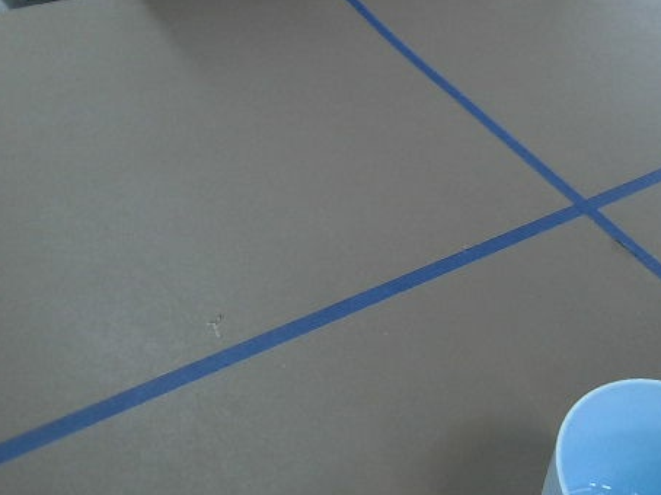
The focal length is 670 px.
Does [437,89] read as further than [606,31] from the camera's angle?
No

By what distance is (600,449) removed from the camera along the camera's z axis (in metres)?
0.25

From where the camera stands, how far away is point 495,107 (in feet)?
1.67

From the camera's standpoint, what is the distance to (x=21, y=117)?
476 mm

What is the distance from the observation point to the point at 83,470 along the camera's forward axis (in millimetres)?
292

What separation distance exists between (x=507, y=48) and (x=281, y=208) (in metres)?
0.28

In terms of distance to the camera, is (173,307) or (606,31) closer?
(173,307)

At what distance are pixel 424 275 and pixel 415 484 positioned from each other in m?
0.13

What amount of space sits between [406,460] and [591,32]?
0.46m

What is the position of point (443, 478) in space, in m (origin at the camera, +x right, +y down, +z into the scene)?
(0.050, 0.103, 0.291)

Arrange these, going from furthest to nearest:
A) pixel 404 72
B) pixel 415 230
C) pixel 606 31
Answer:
pixel 606 31 → pixel 404 72 → pixel 415 230

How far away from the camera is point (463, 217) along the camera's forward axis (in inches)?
16.40

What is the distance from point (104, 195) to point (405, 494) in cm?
25.7

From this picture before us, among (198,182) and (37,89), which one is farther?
(37,89)

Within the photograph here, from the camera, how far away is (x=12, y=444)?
0.986ft

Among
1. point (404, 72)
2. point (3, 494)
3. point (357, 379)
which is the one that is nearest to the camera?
point (3, 494)

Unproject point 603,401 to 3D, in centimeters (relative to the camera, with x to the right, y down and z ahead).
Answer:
(9.6, 5.4, 22.8)

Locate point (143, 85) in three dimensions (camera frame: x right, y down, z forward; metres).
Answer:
(-0.136, -0.118, 0.510)

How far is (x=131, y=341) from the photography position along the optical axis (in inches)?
13.46

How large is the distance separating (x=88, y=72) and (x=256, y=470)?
1.157ft

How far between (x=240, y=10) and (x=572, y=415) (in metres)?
0.48

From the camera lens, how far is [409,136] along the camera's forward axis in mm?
477

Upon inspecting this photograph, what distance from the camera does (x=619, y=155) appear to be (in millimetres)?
471
